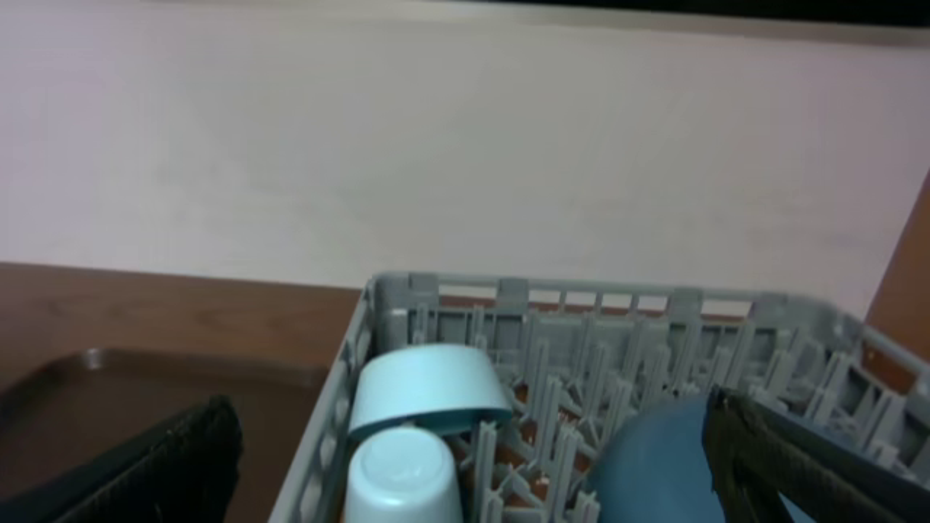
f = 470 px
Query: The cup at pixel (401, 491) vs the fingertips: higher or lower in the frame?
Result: Lower.
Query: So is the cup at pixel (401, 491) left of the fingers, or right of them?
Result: Left.
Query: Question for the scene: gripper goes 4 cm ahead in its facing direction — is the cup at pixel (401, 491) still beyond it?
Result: Yes.
